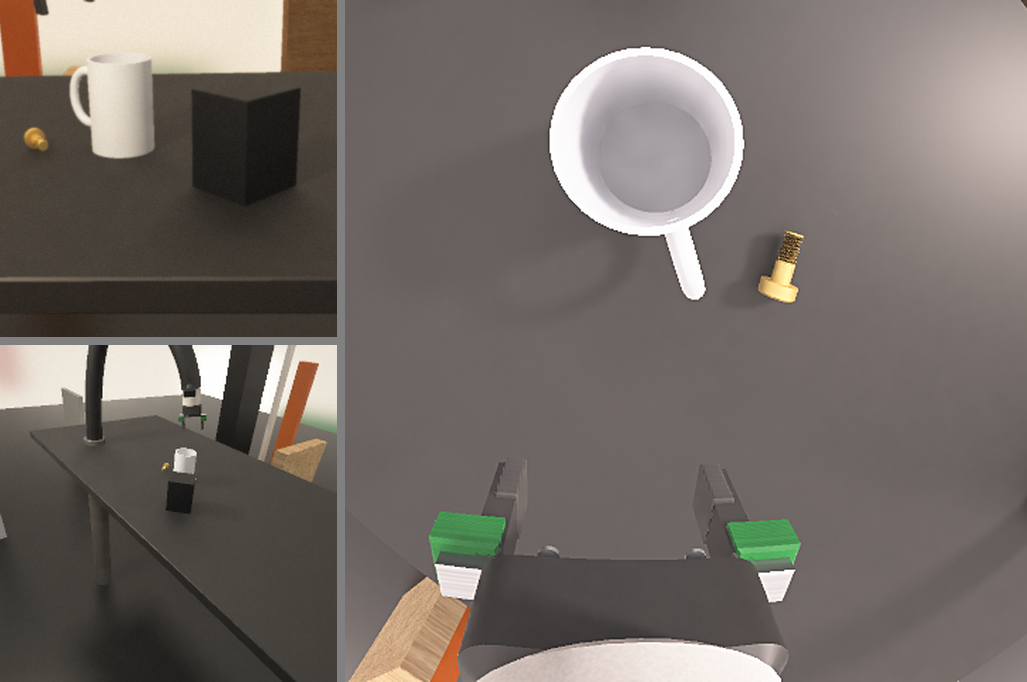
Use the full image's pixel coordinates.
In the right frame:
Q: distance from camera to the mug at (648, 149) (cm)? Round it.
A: 25
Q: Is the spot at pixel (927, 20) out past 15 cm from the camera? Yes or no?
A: Yes
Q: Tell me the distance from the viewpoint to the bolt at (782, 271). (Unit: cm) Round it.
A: 26
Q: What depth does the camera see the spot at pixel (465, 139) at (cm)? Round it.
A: 24
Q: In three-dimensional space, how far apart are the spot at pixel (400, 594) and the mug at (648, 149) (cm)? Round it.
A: 213
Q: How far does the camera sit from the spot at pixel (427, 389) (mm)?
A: 295
